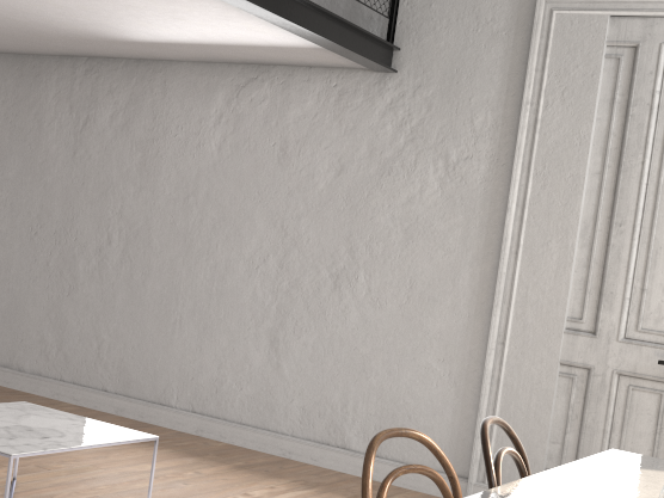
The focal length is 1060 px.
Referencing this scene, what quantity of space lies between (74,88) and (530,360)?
156 inches

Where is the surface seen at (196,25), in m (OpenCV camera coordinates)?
(-0.75, -1.24, 5.98)

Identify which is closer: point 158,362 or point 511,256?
point 511,256

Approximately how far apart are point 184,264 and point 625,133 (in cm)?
306

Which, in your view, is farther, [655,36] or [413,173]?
[413,173]

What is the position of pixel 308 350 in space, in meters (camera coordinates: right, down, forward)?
(-0.14, 0.64, 6.62)

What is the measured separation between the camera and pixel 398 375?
6.29 metres

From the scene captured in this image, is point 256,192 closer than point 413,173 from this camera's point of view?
No

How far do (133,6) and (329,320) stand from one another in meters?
2.18

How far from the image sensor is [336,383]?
6506mm

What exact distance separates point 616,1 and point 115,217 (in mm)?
3714

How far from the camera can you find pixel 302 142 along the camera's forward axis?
6.76 meters

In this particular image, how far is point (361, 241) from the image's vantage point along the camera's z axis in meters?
6.49

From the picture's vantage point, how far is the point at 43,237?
786cm

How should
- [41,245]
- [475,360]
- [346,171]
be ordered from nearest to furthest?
[475,360], [346,171], [41,245]

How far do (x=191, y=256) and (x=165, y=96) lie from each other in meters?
1.13

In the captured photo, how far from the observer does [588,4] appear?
585cm

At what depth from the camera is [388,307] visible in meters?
6.36

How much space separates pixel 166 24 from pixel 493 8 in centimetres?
187

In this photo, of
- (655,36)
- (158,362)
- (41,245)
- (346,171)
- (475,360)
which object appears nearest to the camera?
(655,36)

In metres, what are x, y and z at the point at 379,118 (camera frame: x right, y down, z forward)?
(0.29, -0.79, 6.49)

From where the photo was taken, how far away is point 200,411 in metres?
7.02

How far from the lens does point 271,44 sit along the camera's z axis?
6.22m
